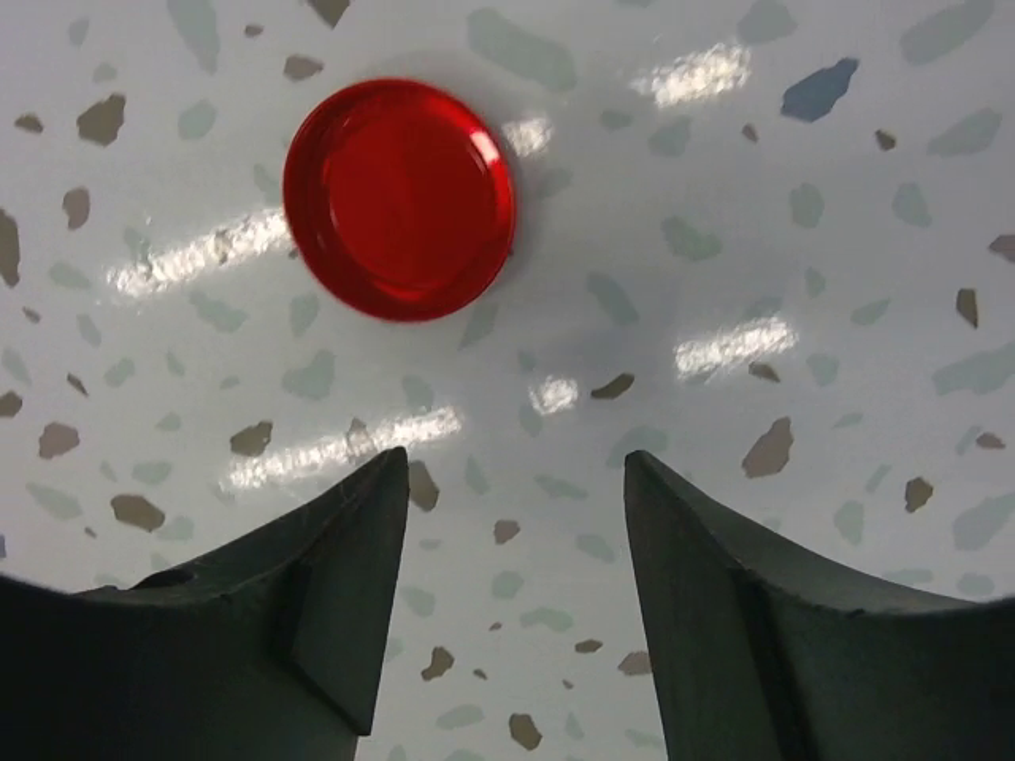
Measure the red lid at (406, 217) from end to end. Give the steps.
Physical span ≈ 6.6 cm
Endpoints: (361, 83), (439, 316)
Span in the image = √((439 − 361)² + (316 − 83)²) = 246 px
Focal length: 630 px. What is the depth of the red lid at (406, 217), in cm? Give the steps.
Distance = focal length × physical span ÷ span in the image = 630 × 6.6 ÷ 246 = 16.9 cm
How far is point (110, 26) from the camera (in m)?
0.172
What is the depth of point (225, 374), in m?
0.209
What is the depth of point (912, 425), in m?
0.190
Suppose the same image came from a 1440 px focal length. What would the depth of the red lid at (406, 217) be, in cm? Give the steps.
Distance = focal length × physical span ÷ span in the image = 1440 × 6.6 ÷ 246 = 38.6 cm
